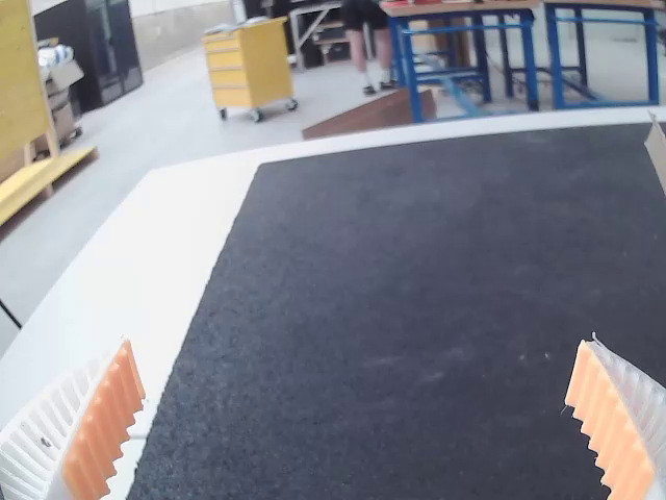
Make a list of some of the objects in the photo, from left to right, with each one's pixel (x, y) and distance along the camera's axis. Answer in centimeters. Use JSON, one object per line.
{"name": "cardboard box", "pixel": [8, 166], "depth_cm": 447.0}
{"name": "yellow wooden shelf", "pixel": [17, 191], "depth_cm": 387.2}
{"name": "cardboard box", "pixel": [61, 77], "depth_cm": 553.8}
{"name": "black cabinet", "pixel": [100, 33], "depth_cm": 616.1}
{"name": "yellow tool cabinet", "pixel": [249, 67], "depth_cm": 472.2}
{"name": "cardboard box", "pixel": [394, 108], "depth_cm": 331.0}
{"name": "black mat", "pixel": [403, 322], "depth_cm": 49.1}

